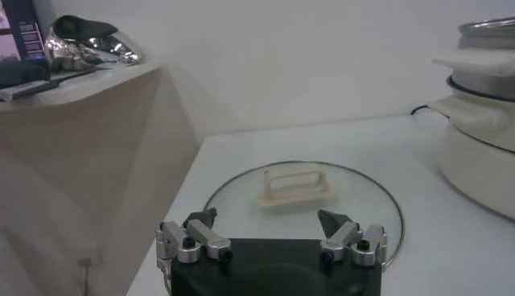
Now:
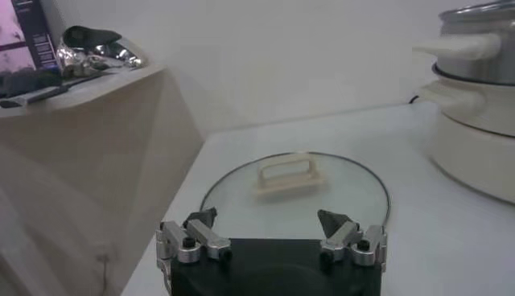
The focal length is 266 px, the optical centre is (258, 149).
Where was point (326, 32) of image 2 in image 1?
[332, 38]
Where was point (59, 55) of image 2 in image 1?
[48, 45]
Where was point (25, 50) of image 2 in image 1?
[9, 38]
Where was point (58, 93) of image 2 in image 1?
[47, 89]
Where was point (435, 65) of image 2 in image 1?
[450, 78]
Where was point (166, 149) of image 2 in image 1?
[160, 150]
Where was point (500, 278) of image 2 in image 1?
out of view
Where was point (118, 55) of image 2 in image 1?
[113, 50]
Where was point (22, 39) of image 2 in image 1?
[7, 26]
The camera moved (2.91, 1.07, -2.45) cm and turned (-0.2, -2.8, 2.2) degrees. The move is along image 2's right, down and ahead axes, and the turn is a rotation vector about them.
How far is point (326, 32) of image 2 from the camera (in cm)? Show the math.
Same point in image 1: (332, 38)
Lens distortion: small
Corrected for the turn = (332, 38) rotated by (0.2, 2.8, -2.2) degrees = (342, 32)
Disparity in x = 342 - 326 = 16 px
Pixels from centre = 342 - 258 = 84 px
Depth = (focal length × move right - pixels from centre × move ahead) / disparity = (266 × 2.91 - 84 × (-2.45)) / 16 = (774.06 - (-205.8)) / 16 = 979.86 / 16 = 61.2 cm
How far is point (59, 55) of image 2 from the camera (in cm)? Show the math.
Same point in image 1: (48, 45)
Lens distortion: small
Corrected for the turn = (48, 45) rotated by (0.2, 2.8, -2.2) degrees = (64, 55)
Disparity in x = 64 - 59 = 5 px, too small to triangulate
Depth by eye ≈ 58.8 cm
